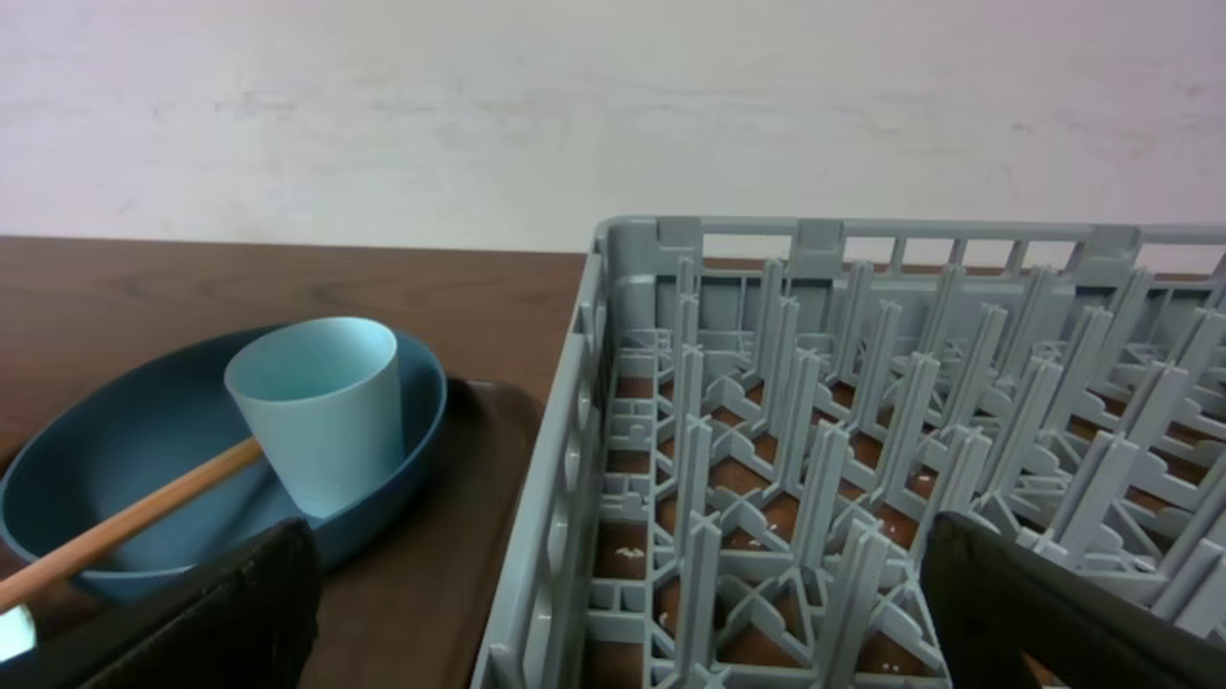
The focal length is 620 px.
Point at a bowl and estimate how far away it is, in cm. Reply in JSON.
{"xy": [146, 429], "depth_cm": 34.3}
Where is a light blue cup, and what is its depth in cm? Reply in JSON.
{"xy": [313, 379], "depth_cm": 31.9}
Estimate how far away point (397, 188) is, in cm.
60.6
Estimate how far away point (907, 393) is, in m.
0.298
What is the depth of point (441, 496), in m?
0.335
